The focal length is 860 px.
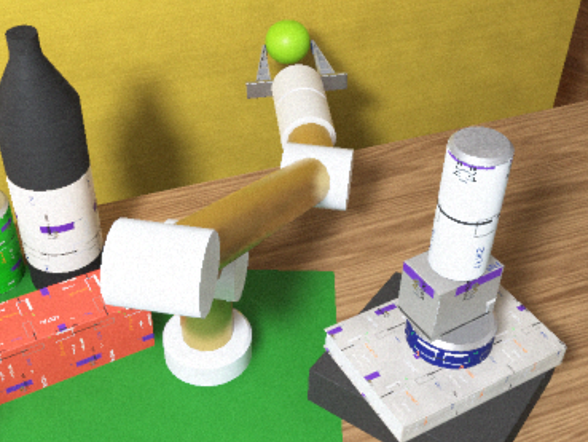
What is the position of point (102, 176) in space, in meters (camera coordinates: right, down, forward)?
(-0.296, -0.069, 1.328)

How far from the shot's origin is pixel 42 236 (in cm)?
92.0

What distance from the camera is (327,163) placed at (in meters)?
0.97

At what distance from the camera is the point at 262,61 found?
1.19 metres

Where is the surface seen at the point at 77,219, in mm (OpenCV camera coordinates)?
(-232, -2, 919)

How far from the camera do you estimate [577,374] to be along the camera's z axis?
91.7cm

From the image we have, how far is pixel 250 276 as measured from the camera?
1.01m

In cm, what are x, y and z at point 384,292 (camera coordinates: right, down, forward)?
(9.7, 7.7, 93.1)

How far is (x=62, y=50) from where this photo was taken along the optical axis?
1176 mm

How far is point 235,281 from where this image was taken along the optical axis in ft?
2.63

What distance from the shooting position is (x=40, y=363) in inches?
33.72

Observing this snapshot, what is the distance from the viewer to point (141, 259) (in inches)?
25.52

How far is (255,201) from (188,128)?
1.838ft
